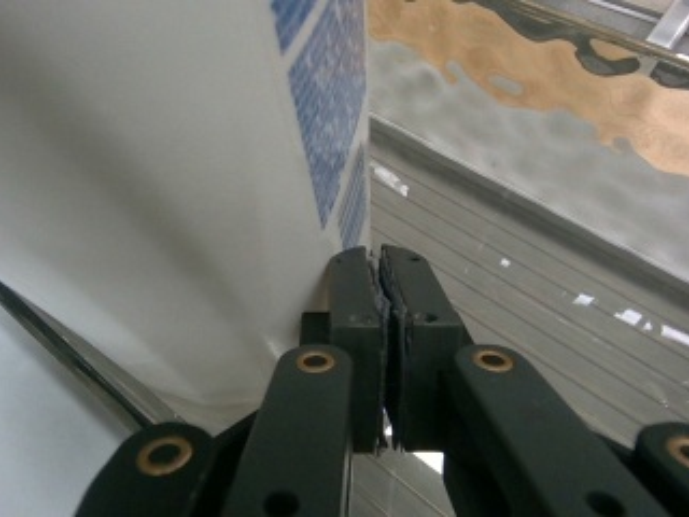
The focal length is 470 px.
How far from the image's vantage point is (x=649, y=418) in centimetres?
15.3

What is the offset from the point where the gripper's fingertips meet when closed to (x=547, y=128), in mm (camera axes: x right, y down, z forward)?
(66, -52, 54)

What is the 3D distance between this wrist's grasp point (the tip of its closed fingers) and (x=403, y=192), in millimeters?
94

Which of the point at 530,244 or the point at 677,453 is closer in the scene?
the point at 677,453

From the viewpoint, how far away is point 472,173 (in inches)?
7.94

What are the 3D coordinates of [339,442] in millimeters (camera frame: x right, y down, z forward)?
(-1, 22, 56)

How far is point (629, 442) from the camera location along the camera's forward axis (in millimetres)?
149

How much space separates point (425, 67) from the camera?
0.181m

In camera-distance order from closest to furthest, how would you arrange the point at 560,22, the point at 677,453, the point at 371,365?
the point at 677,453 < the point at 371,365 < the point at 560,22

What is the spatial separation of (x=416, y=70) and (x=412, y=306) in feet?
0.436

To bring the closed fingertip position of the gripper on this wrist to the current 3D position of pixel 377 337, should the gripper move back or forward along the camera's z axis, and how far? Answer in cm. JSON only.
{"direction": "back", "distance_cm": 3.4}

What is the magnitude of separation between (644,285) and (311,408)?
16.2cm

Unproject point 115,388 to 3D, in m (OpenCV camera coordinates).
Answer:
(-0.080, 0.045, 0.161)

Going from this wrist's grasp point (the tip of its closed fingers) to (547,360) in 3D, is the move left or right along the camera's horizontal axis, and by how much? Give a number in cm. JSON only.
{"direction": "right", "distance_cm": 6.4}

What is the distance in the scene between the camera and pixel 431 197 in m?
0.197

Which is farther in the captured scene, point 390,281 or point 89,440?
point 89,440

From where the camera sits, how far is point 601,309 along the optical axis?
0.171m

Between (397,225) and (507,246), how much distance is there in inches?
1.72

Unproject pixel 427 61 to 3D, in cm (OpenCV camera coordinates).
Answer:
(3.2, -7.5, 17.9)

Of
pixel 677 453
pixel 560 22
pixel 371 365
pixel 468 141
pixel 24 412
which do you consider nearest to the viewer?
pixel 677 453

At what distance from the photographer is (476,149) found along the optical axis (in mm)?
195

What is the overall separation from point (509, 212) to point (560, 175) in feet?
0.078

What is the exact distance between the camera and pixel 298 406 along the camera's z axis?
0.062m

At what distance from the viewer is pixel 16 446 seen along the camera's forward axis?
0.498 feet

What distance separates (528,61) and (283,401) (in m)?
0.139

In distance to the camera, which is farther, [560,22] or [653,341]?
[653,341]
